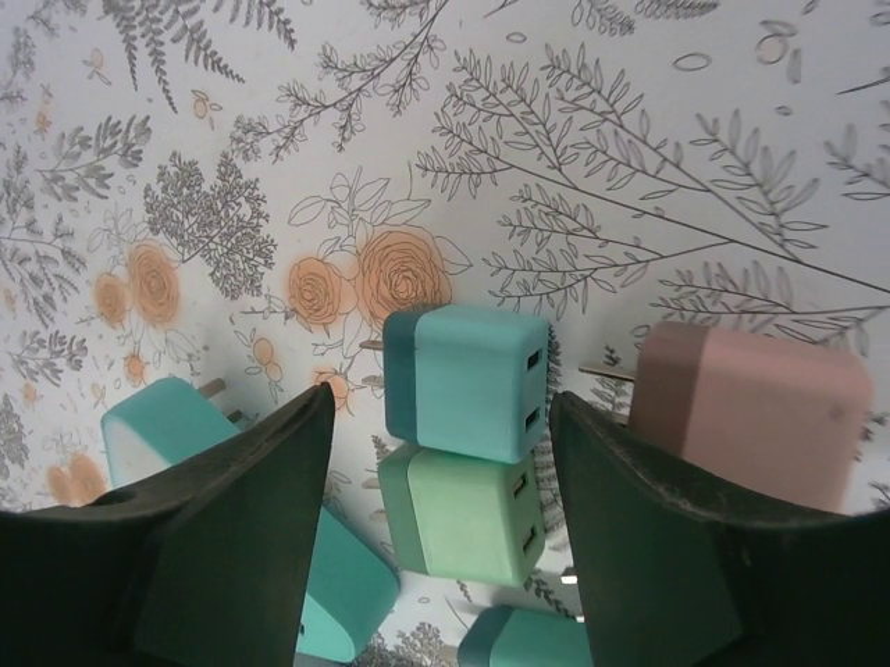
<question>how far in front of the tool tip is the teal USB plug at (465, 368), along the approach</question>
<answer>Estimated 0.008 meters.</answer>
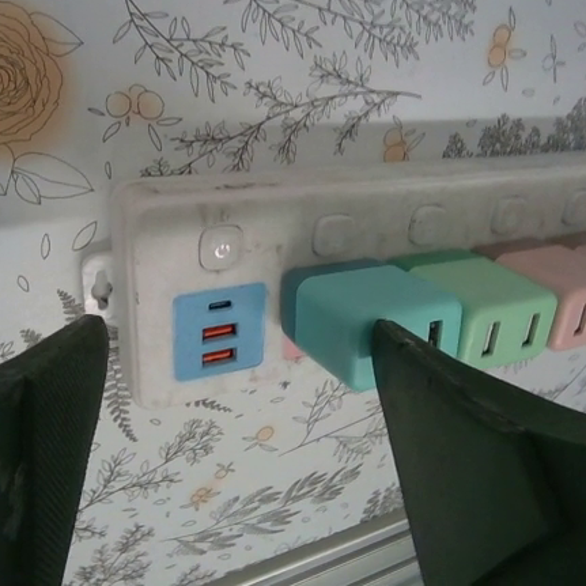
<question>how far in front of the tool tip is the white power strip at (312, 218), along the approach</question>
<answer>Estimated 0.046 meters.</answer>
